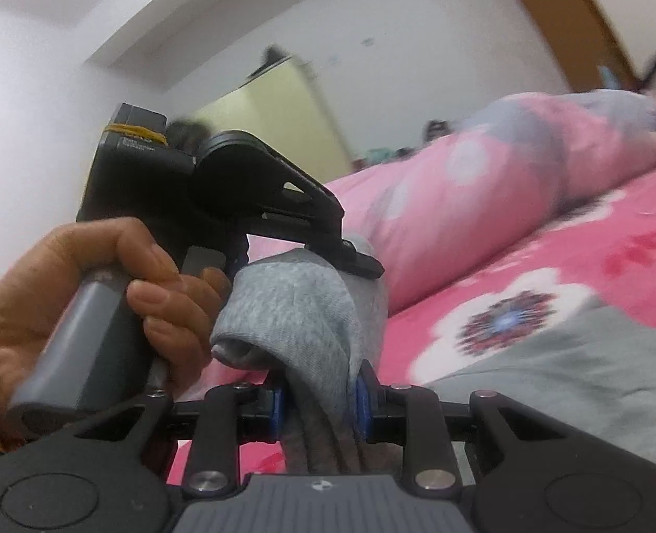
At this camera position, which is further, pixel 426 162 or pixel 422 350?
pixel 426 162

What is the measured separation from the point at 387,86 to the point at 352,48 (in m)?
0.376

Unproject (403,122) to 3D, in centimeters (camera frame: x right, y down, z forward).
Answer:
(50.0, -94.7, 240.5)

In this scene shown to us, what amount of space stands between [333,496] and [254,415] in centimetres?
4.3

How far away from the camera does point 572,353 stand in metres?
0.250

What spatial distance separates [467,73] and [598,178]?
196.3 cm

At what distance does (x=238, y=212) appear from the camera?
19.9 cm

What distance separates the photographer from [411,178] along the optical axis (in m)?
0.708

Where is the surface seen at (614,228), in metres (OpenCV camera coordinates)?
(0.467, -0.066, 0.507)

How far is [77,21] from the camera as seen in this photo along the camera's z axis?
1.839 m

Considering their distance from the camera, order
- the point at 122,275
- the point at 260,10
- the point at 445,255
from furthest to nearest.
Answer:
1. the point at 260,10
2. the point at 445,255
3. the point at 122,275

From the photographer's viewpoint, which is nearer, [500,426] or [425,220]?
[500,426]

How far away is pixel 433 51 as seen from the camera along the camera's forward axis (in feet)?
7.411

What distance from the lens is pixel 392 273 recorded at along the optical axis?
65.3cm

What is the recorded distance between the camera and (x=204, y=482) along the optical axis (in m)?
0.057

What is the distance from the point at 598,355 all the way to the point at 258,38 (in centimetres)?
287.5

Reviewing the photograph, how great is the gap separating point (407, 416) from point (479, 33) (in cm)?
282.1

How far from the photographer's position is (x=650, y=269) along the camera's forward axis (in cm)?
34.5

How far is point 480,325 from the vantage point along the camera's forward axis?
0.477 meters

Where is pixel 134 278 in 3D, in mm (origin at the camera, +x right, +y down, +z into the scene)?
(-90, 5, 165)

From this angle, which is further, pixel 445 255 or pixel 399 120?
pixel 399 120

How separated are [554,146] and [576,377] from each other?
0.608 m

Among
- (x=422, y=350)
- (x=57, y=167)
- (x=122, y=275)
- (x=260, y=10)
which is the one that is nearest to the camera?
(x=122, y=275)
